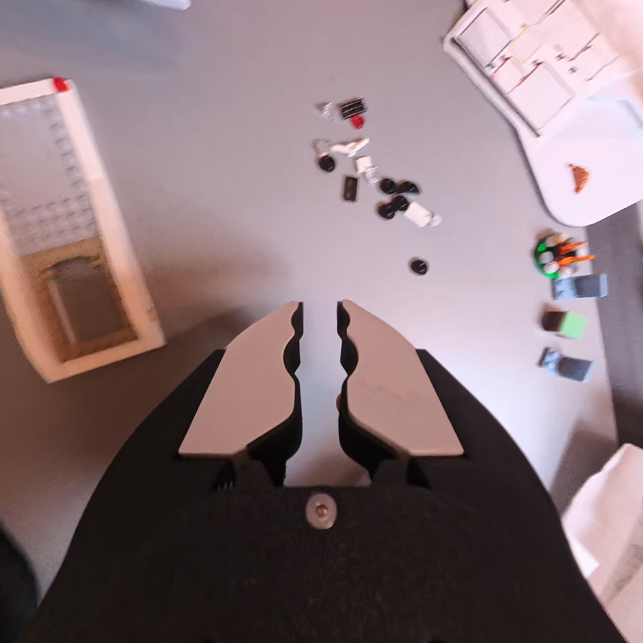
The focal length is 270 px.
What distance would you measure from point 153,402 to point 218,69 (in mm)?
211

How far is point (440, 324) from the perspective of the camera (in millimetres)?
190

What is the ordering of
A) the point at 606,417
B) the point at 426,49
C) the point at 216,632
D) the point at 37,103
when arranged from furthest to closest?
1. the point at 606,417
2. the point at 426,49
3. the point at 37,103
4. the point at 216,632

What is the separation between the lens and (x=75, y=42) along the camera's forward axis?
15.8 centimetres

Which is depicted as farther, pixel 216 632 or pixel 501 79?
pixel 501 79

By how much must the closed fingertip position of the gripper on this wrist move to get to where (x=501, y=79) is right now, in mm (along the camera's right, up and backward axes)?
(122, 155, -39)

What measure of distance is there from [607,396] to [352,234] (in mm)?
231

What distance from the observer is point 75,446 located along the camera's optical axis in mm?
165

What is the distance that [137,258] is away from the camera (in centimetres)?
16.6

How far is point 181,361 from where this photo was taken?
171mm

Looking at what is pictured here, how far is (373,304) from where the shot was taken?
18.4cm

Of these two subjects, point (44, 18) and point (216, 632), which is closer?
point (216, 632)

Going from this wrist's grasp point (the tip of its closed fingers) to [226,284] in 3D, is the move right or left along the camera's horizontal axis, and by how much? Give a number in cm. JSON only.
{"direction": "left", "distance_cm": 6.0}

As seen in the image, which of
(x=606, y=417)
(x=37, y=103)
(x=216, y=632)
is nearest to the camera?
(x=216, y=632)

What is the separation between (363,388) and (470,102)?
221mm

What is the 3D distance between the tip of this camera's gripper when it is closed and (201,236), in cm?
9.2

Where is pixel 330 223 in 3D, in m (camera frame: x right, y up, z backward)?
(0.006, 0.065, -0.179)

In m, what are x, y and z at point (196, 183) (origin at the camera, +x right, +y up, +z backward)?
(-0.078, 0.086, -0.168)

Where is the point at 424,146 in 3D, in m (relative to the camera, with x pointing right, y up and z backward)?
(0.070, 0.119, -0.184)

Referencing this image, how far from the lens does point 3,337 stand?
15.9 cm

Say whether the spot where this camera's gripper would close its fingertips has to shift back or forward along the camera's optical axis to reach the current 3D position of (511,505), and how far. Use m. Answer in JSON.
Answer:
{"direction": "back", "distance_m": 0.090}

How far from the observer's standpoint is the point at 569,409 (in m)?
0.203

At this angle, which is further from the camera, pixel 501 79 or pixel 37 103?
pixel 501 79

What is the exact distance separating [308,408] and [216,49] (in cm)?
23.4

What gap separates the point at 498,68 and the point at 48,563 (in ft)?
1.404

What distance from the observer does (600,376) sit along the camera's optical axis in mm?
205

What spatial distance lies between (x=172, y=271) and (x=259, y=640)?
0.174 meters
